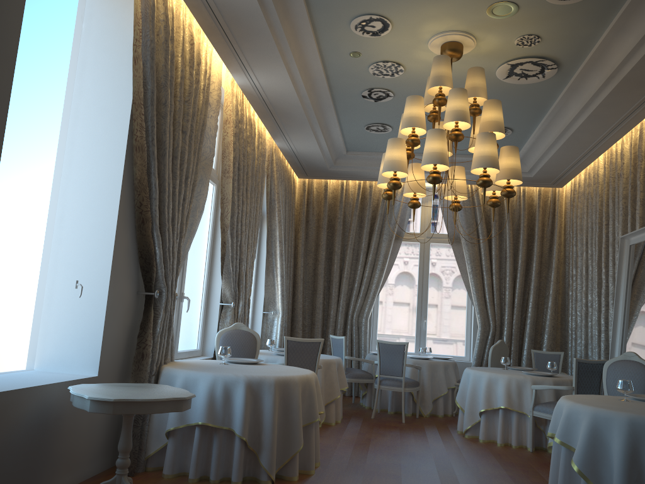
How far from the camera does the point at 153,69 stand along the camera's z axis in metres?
4.64

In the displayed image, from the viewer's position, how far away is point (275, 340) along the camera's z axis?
9.47 meters

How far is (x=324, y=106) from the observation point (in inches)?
306

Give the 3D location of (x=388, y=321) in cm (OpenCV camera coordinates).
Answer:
(202, 244, 1712)

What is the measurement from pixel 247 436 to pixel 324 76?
4357 mm

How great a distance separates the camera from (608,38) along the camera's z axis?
553 cm

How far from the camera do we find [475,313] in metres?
10.4

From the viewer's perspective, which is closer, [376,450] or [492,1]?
[492,1]

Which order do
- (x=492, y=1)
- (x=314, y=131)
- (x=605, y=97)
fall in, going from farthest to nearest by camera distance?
(x=314, y=131)
(x=605, y=97)
(x=492, y=1)

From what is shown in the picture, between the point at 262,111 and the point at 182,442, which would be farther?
the point at 262,111

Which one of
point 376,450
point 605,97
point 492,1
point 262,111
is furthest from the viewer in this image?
point 262,111

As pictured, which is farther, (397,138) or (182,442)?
(397,138)

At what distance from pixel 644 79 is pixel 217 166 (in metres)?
5.08

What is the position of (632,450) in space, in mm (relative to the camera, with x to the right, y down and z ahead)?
(2070, 1392, 3735)

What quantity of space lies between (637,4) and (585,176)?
4.78m

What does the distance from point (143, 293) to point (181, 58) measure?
222cm

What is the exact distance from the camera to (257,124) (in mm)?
8165

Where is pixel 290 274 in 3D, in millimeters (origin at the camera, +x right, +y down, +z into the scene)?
(-594, 606, 10435)

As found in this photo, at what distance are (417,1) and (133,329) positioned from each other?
12.9 feet

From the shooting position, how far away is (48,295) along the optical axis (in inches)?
175

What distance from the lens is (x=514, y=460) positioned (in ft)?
19.3

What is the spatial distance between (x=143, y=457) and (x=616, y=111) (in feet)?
21.0

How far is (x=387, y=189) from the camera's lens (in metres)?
5.62
